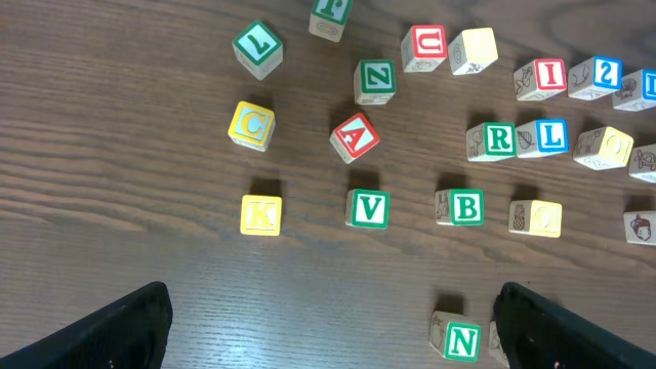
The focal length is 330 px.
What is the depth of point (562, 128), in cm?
29.8
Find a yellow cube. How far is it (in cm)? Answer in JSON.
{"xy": [253, 119], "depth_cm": 26.4}
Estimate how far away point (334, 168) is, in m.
0.30
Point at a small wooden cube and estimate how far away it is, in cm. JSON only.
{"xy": [256, 44], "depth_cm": 26.9}
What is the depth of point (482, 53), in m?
0.29
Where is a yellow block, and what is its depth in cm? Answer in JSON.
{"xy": [260, 206], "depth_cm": 25.8}
